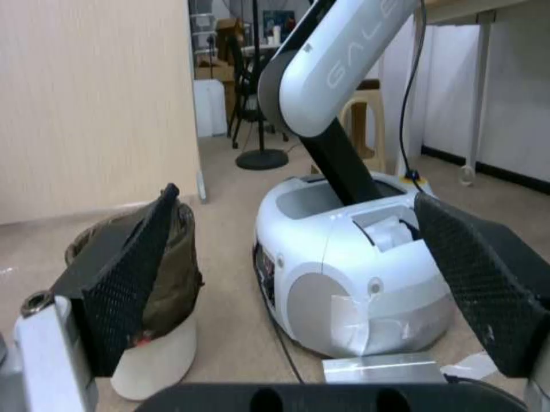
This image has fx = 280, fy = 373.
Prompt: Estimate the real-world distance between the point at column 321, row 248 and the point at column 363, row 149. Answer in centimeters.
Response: 113 centimeters

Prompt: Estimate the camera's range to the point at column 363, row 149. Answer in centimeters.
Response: 161 centimeters

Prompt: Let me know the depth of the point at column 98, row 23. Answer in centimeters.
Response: 128 centimeters

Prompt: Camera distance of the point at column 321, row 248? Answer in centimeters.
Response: 60 centimeters

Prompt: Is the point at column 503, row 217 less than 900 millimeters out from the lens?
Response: no

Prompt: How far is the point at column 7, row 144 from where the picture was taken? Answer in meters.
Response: 1.27 meters

